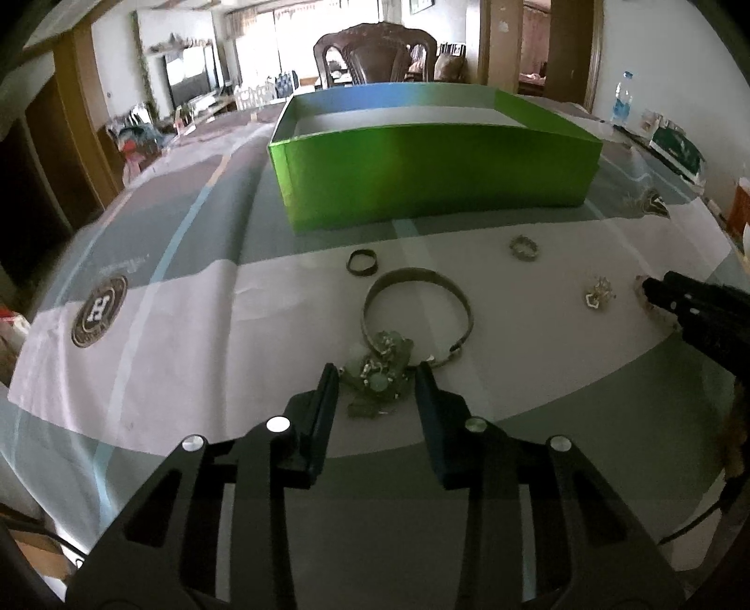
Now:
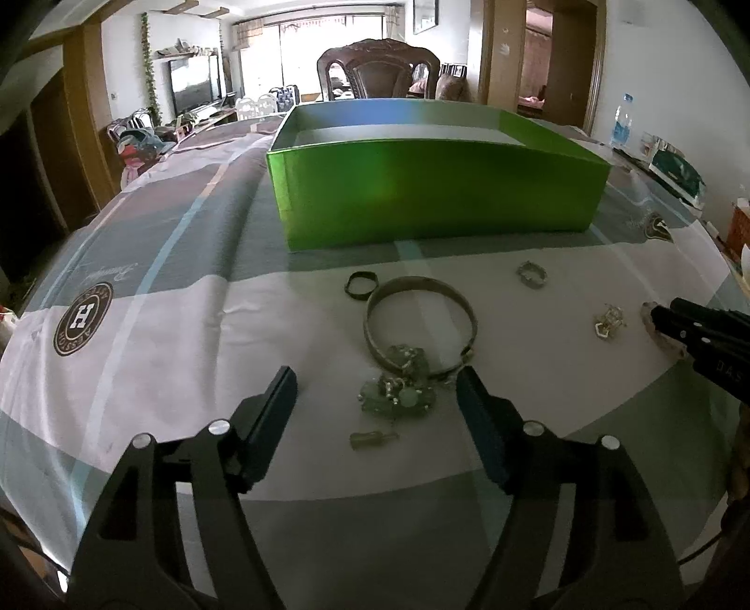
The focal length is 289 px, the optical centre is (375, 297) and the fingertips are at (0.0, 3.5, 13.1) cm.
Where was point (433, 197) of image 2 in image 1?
[428, 178]
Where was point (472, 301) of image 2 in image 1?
[467, 289]
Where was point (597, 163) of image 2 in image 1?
[591, 141]
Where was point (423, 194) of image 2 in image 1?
[417, 176]
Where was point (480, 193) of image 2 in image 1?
[473, 172]
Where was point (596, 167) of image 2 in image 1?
[591, 145]
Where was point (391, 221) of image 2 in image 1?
[389, 202]
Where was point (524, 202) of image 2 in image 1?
[517, 179]
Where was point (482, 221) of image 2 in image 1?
[476, 199]
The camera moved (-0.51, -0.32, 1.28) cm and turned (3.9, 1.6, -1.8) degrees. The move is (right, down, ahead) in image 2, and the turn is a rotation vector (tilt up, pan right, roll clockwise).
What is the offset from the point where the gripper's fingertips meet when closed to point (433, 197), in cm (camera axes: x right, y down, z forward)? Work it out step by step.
Match in image 1: (428, 178)
Lens distortion: small
Without the rotation = (428, 178) rotated by (-3.9, -1.6, 1.8) degrees = (422, 202)
Shift in x = 422 - 433 = -11 px
Pixels from centre = 422 - 375 = 47 px
Depth = (focal length * move right - pixels from centre * move ahead) / shift = (289 * (-0.51) - 47 * 1.28) / (-11) = (-147.39 - 60.16) / (-11) = -207.55 / (-11) = 18.9 cm
Right of the camera ≈ 4.0 cm
Down from the camera ≈ -6.9 cm
Offset = (right, down, depth) - fingertips = (4.0, -6.9, 18.9) - (0.0, 3.5, 13.1) = (4.0, -10.4, 5.8) cm
Would closing now pinch that exact spot? no
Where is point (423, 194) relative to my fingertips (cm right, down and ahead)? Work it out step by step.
Match in image 1: (417, 176)
Lens distortion: too large to triangulate
Depth ≈ 17.7 cm
Right of the camera ≈ 3.1 cm
Down from the camera ≈ -6.6 cm
Offset = (right, down, depth) - fingertips = (3.1, -6.6, 17.7) - (0.0, 3.5, 13.1) = (3.1, -10.1, 4.6) cm
Would closing now pinch that exact spot? no
